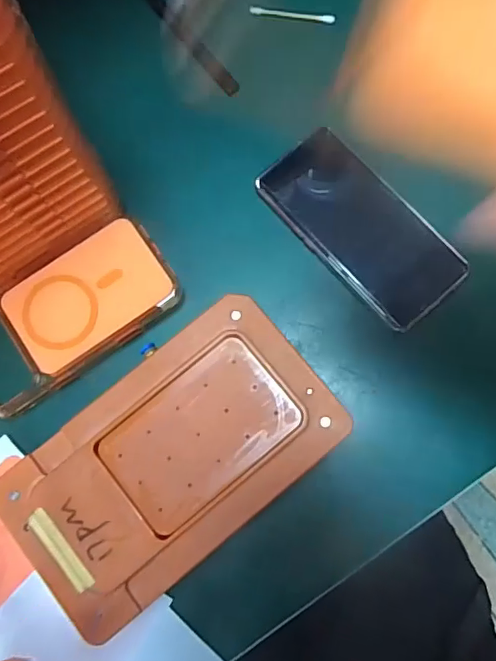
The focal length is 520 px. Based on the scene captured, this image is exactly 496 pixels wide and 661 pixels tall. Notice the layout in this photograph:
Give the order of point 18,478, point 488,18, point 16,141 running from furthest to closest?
point 18,478
point 16,141
point 488,18

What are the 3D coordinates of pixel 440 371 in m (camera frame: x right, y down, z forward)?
(0.142, 0.031, 0.377)

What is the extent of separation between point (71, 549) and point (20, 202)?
8.22 inches

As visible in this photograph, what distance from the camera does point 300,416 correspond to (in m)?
0.306

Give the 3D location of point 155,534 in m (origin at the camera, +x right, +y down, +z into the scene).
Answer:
(-0.053, 0.118, 0.296)

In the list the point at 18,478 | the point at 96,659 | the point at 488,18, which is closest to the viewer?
the point at 488,18

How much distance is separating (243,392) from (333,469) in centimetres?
10.6

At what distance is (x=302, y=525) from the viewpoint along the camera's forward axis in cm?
36.1

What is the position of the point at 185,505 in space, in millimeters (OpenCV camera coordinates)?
(-36, 103, 300)

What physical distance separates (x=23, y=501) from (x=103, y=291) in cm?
14.9

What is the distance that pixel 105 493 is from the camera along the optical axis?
0.301 metres

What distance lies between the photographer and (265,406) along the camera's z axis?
307 mm

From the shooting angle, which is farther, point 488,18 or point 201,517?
point 201,517

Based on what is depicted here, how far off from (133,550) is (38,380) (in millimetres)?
143

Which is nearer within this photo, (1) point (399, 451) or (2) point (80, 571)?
(2) point (80, 571)

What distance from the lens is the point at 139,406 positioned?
0.314 metres

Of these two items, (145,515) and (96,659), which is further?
(96,659)

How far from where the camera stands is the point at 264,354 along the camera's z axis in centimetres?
31.4

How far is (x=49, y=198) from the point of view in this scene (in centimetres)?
33.4

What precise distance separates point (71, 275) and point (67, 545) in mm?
186

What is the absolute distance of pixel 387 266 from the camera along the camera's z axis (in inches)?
14.98

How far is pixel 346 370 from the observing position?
373mm

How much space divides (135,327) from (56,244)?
0.080 meters
